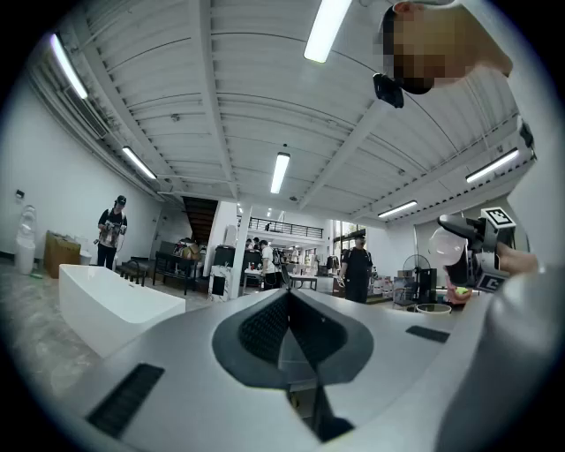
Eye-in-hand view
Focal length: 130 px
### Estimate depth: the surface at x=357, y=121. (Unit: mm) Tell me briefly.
The surface at x=357, y=121 appears at a camera distance of 1334 mm.

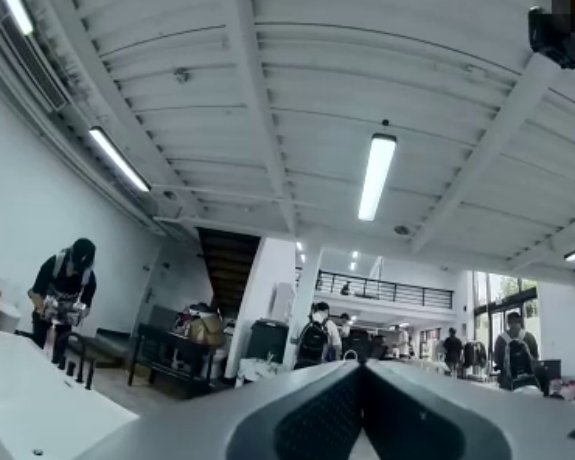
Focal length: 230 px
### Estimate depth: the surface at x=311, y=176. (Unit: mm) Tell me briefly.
The surface at x=311, y=176 appears at a camera distance of 2629 mm.

